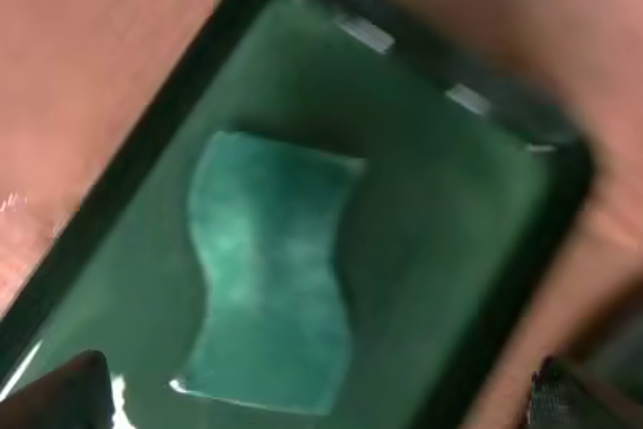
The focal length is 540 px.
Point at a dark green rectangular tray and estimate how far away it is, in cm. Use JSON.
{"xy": [469, 225], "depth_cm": 26.7}
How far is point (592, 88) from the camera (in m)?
0.283
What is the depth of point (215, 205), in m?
0.255
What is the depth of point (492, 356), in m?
0.264
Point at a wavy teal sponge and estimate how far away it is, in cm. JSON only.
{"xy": [269, 283], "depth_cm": 25.6}
